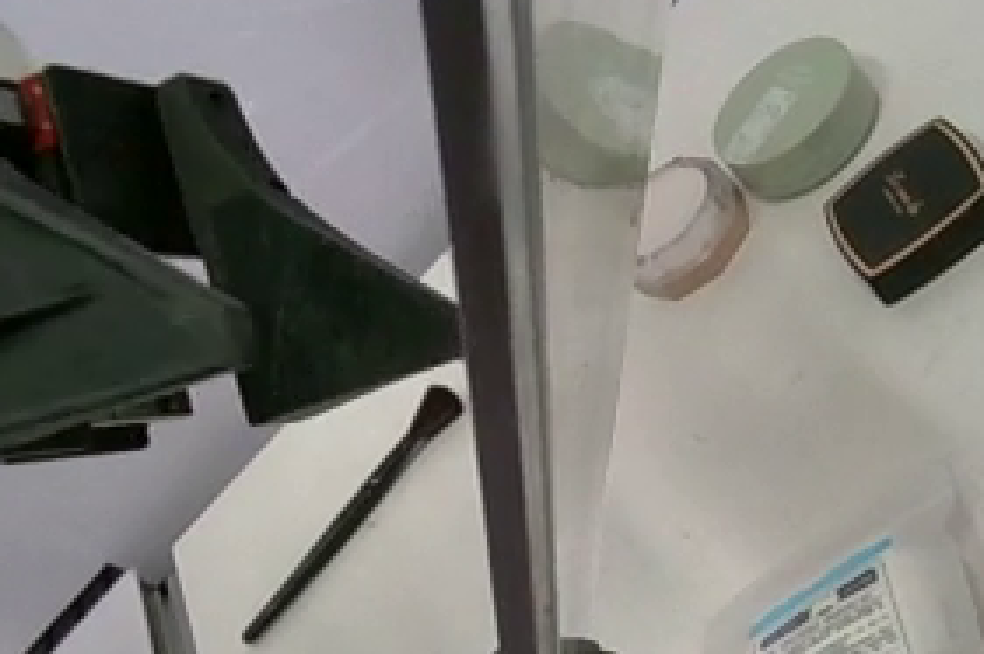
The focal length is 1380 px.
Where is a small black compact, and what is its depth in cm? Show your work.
Location: (915, 211)
Edge pixels: (848, 265), (981, 162)
Size in the image = sqrt((981 - 848)^2 + (265 - 162)^2) = 168 px
Real size: about 6.5 cm
Depth = focal length * real size / size in the image = 1380 * 6.5 / 168 = 53.4 cm
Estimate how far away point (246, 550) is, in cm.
80.7
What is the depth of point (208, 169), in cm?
37.9
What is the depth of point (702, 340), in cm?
63.4
